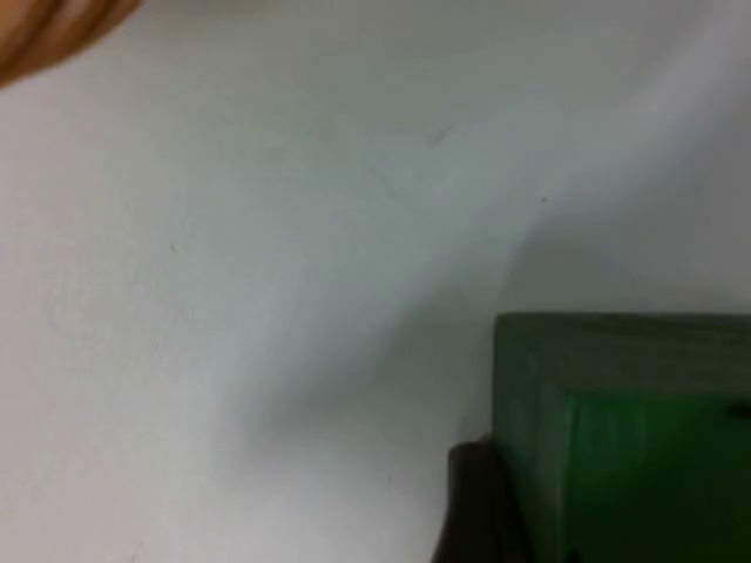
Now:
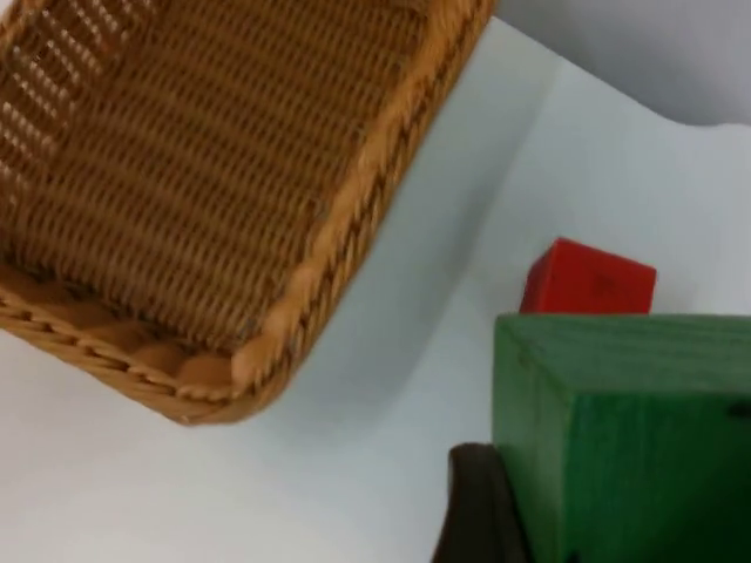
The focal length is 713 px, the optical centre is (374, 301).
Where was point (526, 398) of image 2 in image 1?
on the gripper
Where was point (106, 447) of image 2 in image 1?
out of view
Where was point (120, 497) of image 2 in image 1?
out of view
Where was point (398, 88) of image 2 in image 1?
out of view
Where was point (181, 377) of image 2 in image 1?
out of view
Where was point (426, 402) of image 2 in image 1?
[698, 128]
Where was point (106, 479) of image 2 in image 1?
out of view
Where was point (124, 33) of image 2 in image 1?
out of view
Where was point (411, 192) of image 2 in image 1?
out of view
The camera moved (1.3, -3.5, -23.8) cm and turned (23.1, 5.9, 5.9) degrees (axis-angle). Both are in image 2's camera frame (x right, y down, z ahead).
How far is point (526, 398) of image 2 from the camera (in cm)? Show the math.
Match in image 1: it moves with the camera, so can't triangulate
Depth by eye ≈ 9.7 cm
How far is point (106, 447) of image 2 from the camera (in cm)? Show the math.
Match in image 1: out of view, so can't triangulate
Depth by eye ≈ 34.4 cm
